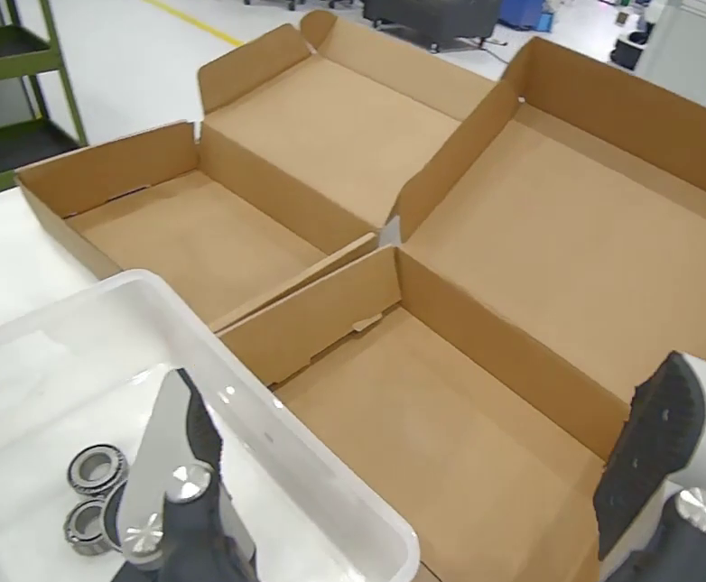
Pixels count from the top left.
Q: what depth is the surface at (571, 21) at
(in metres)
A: approx. 4.485 m
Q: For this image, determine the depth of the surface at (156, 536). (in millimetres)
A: approx. 81 mm
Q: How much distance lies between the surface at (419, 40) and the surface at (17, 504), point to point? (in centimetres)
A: approx. 358.2 cm
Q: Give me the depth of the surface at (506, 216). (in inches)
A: approx. 16.1 in
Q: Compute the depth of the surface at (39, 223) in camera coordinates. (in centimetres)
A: approx. 54.7 cm
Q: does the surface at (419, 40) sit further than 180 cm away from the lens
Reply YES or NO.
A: YES
